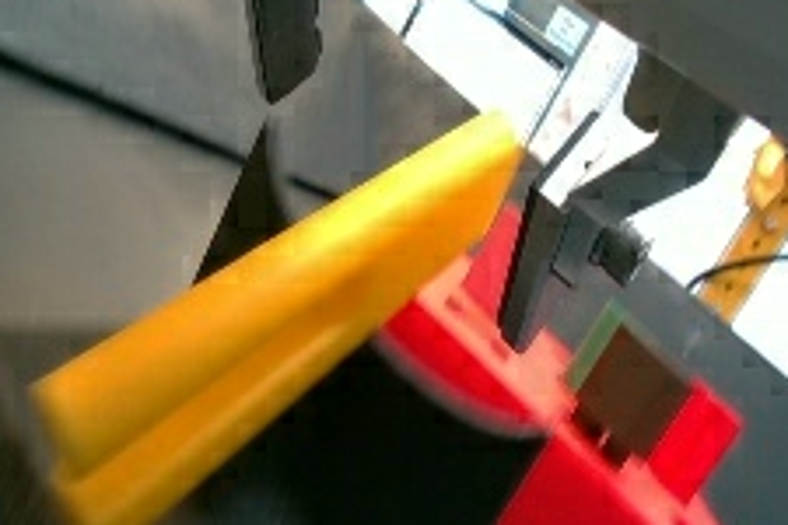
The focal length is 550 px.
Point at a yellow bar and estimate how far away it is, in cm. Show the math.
Position in the image: (390, 236)
Edge pixels: (56, 443), (516, 167)
Span in the image = √((516 − 56)² + (443 − 167)²) = 536 px
Physical span ≈ 13.8 cm
Distance from the camera = focal length × physical span / span in the image = 550 × 13.8 / 536 = 14.2 cm
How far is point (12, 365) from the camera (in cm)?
14.2
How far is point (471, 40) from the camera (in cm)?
258.2
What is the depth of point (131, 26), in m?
0.352
